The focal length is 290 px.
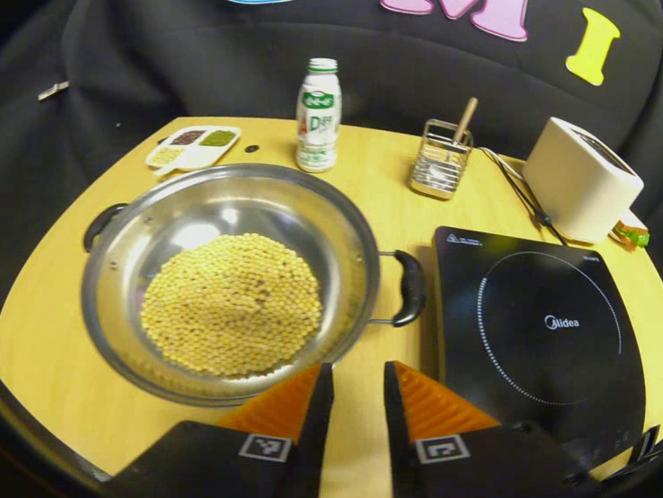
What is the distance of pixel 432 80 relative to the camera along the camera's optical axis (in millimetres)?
541

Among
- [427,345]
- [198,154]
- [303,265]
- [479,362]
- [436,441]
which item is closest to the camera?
[436,441]

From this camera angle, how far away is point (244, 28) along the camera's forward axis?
1.511 ft

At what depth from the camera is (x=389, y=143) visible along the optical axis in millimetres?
551

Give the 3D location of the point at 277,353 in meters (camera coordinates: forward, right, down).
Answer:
(0.234, -0.049, 0.104)

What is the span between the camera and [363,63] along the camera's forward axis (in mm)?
532

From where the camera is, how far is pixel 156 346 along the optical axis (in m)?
0.220

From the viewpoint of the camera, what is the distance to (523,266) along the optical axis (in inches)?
10.14

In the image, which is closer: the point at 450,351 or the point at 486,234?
the point at 450,351

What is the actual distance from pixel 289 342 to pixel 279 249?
120mm

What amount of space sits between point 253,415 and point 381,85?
718 mm

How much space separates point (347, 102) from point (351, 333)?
63.1 cm

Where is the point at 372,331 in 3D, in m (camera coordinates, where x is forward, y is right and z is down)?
(0.264, 0.038, 0.091)

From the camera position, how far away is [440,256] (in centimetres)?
26.7

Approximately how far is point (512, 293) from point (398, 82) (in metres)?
0.597

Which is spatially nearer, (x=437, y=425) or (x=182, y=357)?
(x=437, y=425)

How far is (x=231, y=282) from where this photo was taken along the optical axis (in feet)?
0.923

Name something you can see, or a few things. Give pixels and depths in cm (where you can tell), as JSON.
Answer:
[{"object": "bottle", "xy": [319, 116], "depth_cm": 37.1}, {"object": "wire holder", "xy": [442, 161]}, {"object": "small divided tray", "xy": [193, 146], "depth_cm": 46.8}, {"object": "cooktop", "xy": [535, 328], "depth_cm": 20.4}, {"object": "white toaster", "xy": [580, 179], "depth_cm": 30.7}, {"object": "pot", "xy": [230, 279], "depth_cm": 28.4}]
